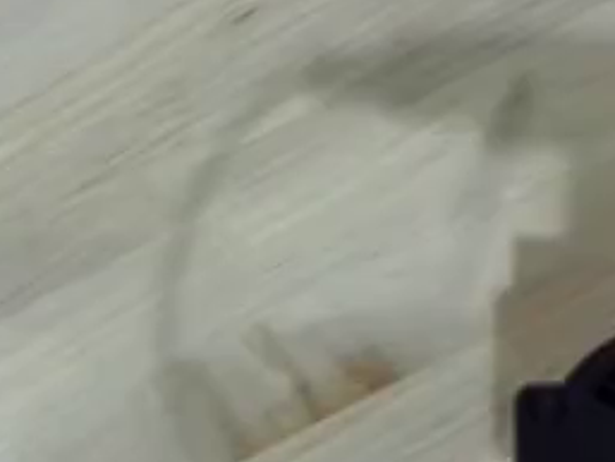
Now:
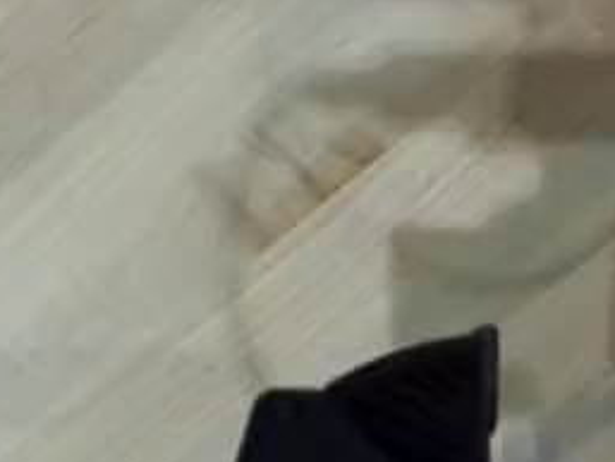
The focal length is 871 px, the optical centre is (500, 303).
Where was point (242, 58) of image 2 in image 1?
[262, 250]
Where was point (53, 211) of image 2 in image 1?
[15, 377]
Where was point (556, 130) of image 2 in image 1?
hidden
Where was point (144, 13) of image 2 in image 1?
[163, 181]
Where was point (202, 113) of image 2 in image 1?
[204, 301]
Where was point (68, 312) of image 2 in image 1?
out of view
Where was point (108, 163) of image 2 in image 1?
[88, 336]
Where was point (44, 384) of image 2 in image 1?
out of view
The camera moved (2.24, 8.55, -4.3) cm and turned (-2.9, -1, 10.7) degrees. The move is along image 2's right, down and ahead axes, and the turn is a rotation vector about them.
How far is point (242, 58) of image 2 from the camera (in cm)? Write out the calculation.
Match in image 1: (262, 250)
Lens distortion: small
With the camera's turn undone = (262, 250) rotated by (2.9, 1, -10.7) degrees = (268, 250)
Parallax in y = 250 - 58 = 192 px
Pixels from centre = 250 - 303 = -53 px
Depth = (focal length * move down - pixels from centre * move ahead) / parallax = (871 * 8.55 - (-53) * (-4.3)) / 192 = (7447.05 - 227.9) / 192 = 7219.15 / 192 = 37.6 cm
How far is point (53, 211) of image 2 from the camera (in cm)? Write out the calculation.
Match in image 1: (15, 377)
Lens distortion: small
With the camera's turn undone = (15, 377) rotated by (2.9, 1, -10.7) degrees = (55, 418)
Parallax in y = 418 - 211 = 207 px
Pixels from centre = 418 - 303 = 115 px
Depth = (focal length * move down - pixels from centre * move ahead) / parallax = (871 * 8.55 - 115 * (-4.3)) / 207 = (7447.05 - (-494.5)) / 207 = 7941.55 / 207 = 38.4 cm
